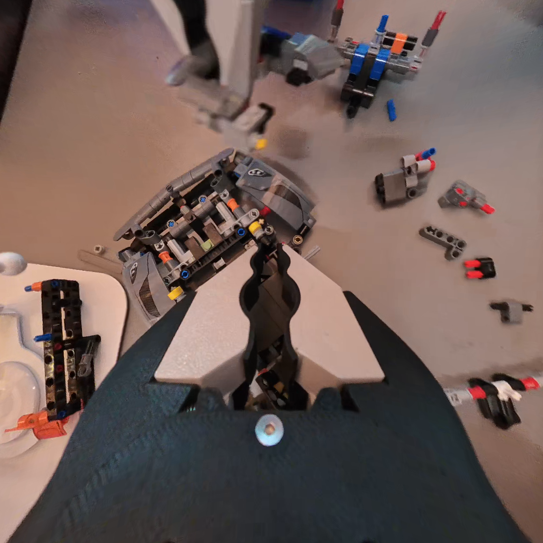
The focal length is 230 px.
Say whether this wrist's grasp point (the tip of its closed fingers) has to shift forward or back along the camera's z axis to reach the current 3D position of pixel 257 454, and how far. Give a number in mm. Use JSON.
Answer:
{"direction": "back", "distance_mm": 106}

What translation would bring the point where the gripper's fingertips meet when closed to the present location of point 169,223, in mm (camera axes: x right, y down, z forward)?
(-78, -21, 22)

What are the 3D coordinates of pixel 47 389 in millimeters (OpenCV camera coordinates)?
(-161, 85, 164)

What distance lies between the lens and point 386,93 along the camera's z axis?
0.633 feet

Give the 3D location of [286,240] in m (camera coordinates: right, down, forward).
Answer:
(0.012, -0.025, 0.184)

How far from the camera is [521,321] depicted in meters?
0.16

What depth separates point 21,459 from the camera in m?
0.18

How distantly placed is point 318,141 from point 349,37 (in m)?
0.08

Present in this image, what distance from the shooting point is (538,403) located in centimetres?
15.5

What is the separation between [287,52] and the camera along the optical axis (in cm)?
12.3

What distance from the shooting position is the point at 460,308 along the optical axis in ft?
0.55

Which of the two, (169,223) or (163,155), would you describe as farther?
(163,155)

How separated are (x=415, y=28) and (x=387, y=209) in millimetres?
164

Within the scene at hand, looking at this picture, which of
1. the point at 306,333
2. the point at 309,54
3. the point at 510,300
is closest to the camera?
the point at 306,333

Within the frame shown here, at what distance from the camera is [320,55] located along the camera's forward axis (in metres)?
0.12

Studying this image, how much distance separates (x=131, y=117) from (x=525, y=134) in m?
0.34

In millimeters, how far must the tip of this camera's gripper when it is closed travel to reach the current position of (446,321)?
140

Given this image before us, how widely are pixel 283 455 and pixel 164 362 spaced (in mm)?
41

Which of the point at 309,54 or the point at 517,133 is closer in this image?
the point at 309,54

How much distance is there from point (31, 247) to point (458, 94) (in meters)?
0.40

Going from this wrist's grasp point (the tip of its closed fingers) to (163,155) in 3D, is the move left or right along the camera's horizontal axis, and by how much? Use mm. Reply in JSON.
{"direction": "left", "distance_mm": 99}

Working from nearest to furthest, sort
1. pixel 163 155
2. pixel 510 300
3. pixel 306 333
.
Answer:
pixel 306 333
pixel 510 300
pixel 163 155

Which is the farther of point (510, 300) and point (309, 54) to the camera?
point (510, 300)

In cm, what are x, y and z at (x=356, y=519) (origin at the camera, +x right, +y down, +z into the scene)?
(1.4, 4.1, 3.8)

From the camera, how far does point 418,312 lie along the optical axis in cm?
17.1

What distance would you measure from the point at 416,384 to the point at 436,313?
13.6 centimetres

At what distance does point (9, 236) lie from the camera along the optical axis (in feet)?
0.71
